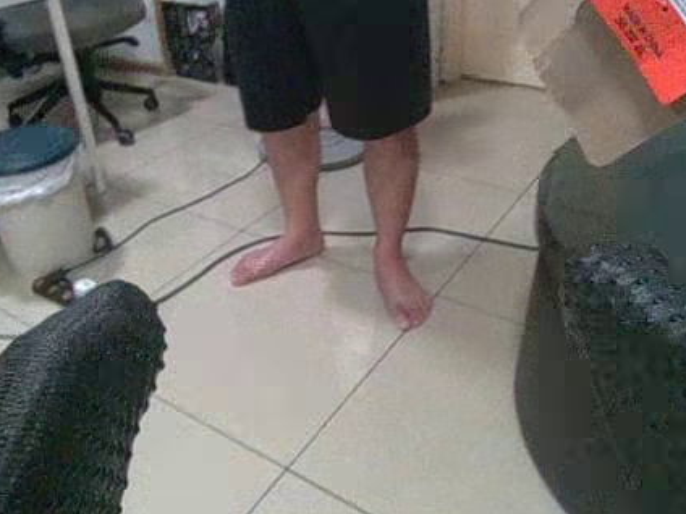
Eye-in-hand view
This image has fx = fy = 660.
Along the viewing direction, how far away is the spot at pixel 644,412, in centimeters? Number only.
7.8

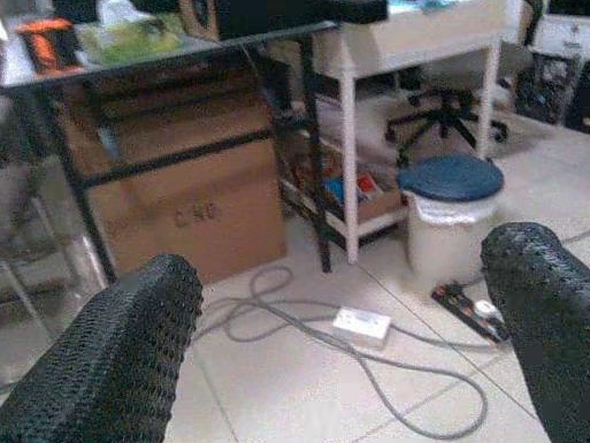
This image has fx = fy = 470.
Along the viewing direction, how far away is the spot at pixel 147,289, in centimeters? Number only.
7.7

